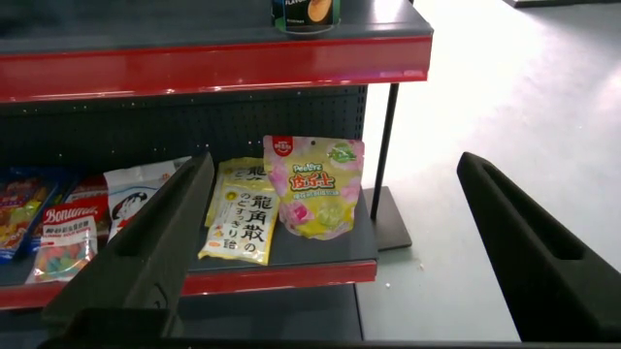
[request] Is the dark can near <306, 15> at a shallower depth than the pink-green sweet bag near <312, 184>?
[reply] yes
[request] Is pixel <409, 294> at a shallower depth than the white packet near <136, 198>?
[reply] no
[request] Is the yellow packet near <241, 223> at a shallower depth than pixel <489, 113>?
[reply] yes
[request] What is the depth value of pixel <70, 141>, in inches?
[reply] ~28.4 inches
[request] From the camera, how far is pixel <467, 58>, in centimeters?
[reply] ~201.8 centimeters
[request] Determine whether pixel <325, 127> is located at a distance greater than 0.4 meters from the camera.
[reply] yes
